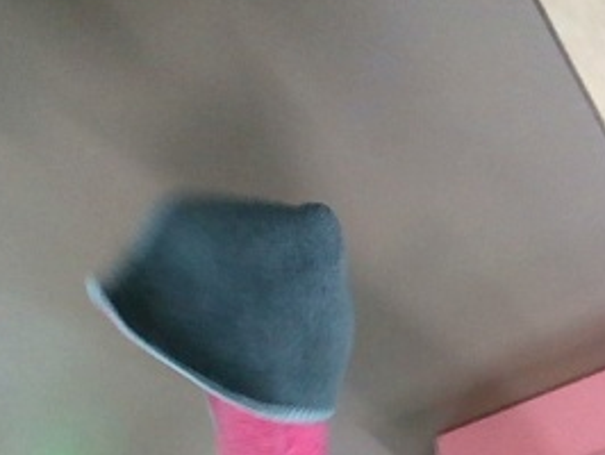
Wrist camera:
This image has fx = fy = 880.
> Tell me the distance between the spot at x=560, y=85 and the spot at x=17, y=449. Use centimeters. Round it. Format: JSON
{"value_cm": 55}
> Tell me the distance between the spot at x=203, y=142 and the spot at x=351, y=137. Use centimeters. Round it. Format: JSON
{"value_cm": 9}
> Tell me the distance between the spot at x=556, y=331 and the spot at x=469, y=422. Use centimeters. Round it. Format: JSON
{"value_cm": 16}
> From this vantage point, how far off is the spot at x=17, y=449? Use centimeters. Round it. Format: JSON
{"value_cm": 80}
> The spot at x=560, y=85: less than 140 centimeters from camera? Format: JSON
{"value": true}
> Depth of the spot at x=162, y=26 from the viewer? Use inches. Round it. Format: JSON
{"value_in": 20}
